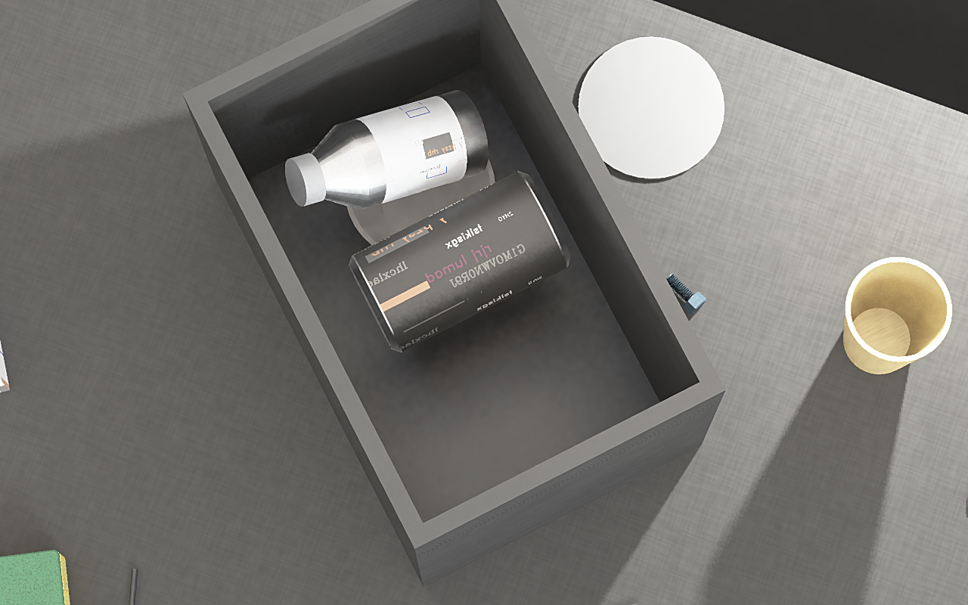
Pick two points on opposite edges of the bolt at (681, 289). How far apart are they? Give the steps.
Physical size ≈ 2.9 cm
Edges: (668, 276), (699, 307)
Size in the image = √((699 − 668)² + (307 − 276)²) = 44 px
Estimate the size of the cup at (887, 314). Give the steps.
Physical size ≈ 7.1 cm
Edges: (843, 337), (945, 286)
Size in the image = √((945 − 843)² + (337 − 286)²) = 114 px
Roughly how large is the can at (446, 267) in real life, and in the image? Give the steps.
Physical size ≈ 12.2 cm
Edges: (370, 307), (551, 214)
Size in the image = √((551 − 370)² + (307 − 214)²) = 203 px
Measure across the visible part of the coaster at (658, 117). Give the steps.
Physical size ≈ 9.6 cm
Edges: (620, 44), (687, 170)
Size in the image = √((687 − 620)² + (170 − 44)²) = 143 px
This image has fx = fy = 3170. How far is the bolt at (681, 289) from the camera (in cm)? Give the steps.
Depth = focal length × physical size / size in the image = 3170 × 2.9 / 44 = 208.9 cm
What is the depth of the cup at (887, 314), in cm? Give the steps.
Depth = focal length × physical size / size in the image = 3170 × 7.1 / 114 = 197.4 cm
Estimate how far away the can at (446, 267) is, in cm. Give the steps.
Depth = focal length × physical size / size in the image = 3170 × 12.2 / 203 = 190.5 cm
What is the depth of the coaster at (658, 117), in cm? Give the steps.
Depth = focal length × physical size / size in the image = 3170 × 9.6 / 143 = 212.8 cm
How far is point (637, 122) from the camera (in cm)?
206.9
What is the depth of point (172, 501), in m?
2.03
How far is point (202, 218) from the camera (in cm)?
206.2
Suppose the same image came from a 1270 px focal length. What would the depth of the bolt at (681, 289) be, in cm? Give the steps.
Depth = focal length × physical size / size in the image = 1270 × 2.9 / 44 = 83.7 cm
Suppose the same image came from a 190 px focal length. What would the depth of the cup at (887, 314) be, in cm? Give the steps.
Depth = focal length × physical size / size in the image = 190 × 7.1 / 114 = 11.8 cm
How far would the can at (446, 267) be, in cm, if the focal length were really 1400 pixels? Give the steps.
Depth = focal length × physical size / size in the image = 1400 × 12.2 / 203 = 84.1 cm
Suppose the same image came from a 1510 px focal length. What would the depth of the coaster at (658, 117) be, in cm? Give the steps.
Depth = focal length × physical size / size in the image = 1510 × 9.6 / 143 = 101.4 cm
